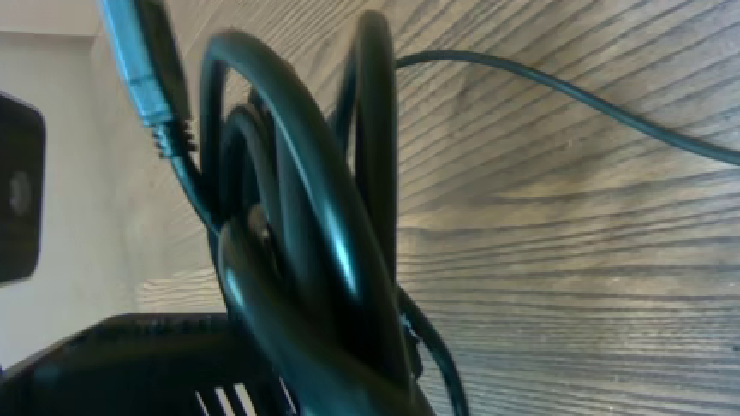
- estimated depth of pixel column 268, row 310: 7.1 centimetres
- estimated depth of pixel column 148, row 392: 11.3 centimetres
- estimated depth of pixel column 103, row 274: 86.6 centimetres
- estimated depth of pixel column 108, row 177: 88.4 centimetres
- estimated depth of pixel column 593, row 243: 21.8 centimetres
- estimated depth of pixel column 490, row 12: 24.1 centimetres
